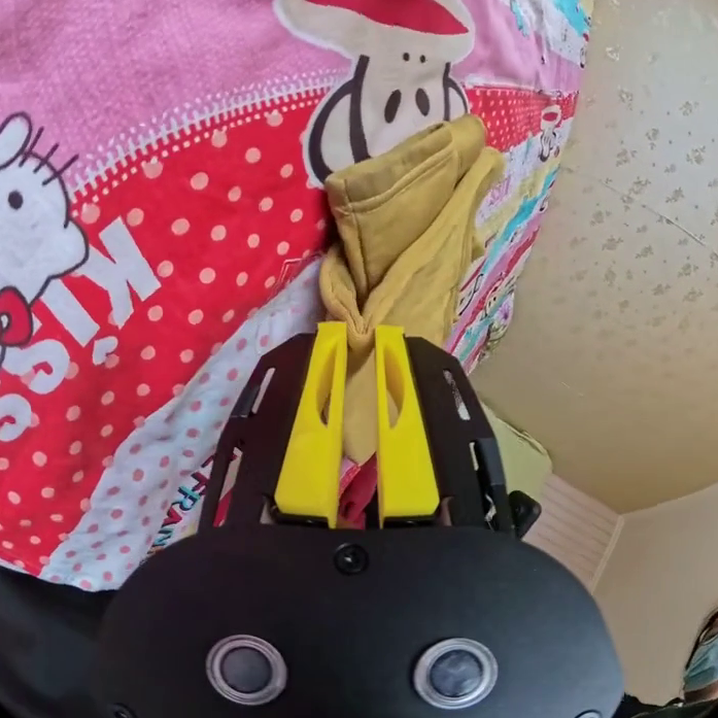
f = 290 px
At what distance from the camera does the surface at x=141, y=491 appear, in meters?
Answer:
About 0.188 meters.
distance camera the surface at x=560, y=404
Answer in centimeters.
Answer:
About 225.7 centimeters.
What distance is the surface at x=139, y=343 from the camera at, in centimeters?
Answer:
About 14.5 centimeters.
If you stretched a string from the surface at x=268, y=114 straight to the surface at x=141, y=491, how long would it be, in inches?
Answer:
About 11.4 inches.
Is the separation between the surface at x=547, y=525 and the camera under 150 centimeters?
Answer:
No.
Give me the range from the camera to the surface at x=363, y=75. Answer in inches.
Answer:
About 5.9 inches.
